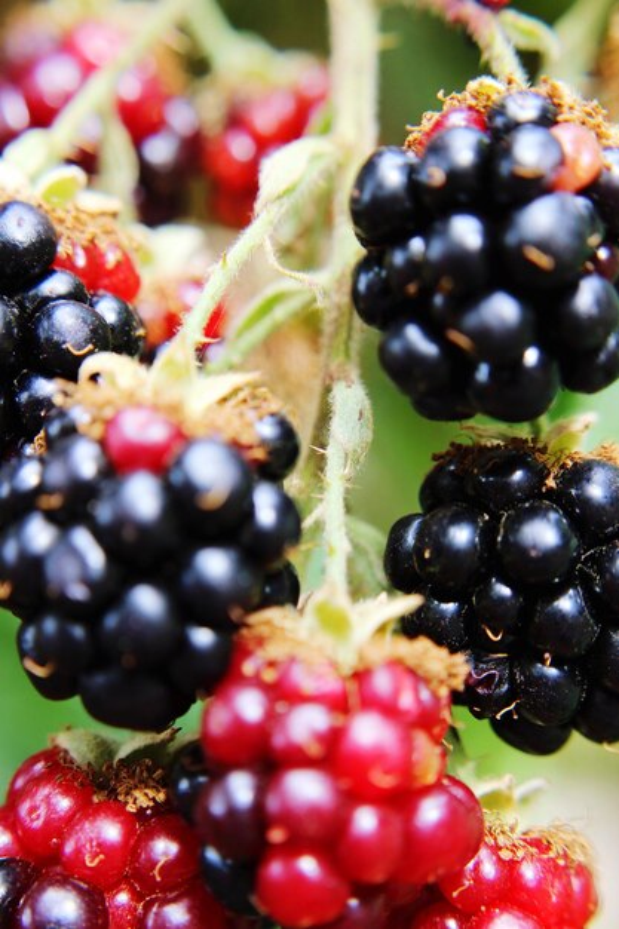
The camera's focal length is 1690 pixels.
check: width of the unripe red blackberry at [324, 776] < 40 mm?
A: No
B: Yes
B
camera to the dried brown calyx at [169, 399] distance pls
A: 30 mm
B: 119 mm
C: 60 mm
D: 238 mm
B
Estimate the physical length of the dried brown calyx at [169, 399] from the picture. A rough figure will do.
16 mm
